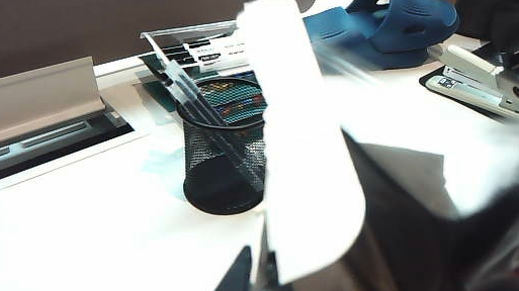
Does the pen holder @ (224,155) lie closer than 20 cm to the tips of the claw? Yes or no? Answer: no
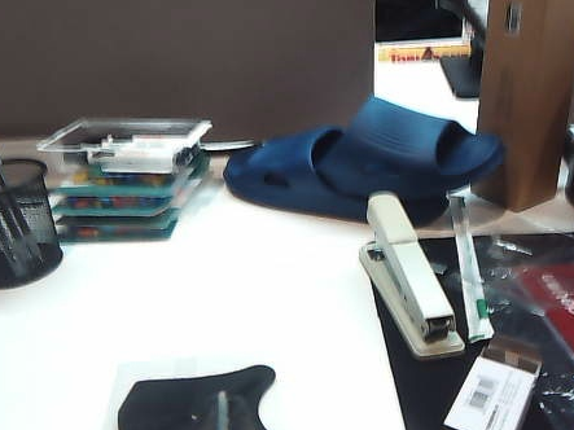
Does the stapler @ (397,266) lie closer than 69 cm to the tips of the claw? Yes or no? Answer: yes
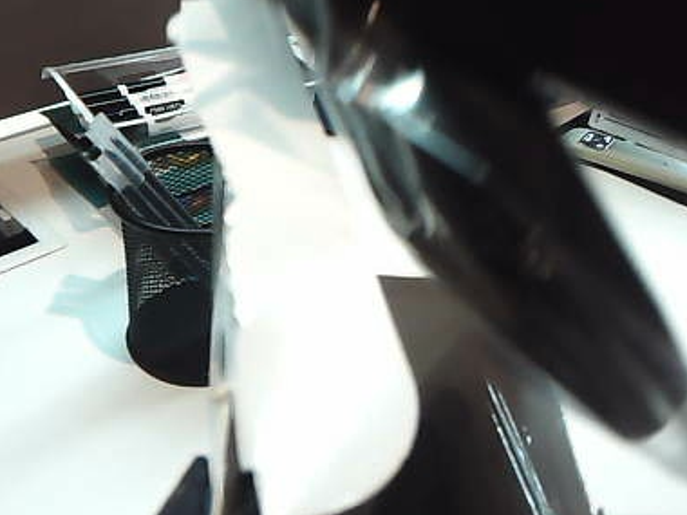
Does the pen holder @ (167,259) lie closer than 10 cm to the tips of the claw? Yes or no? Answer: no
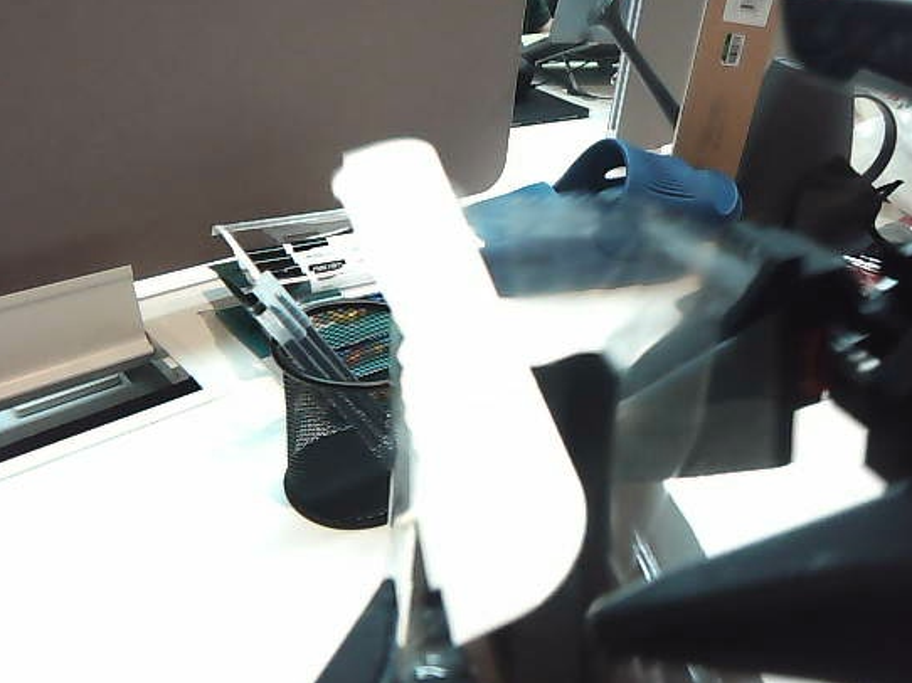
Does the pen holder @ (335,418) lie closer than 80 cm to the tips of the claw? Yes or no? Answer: yes
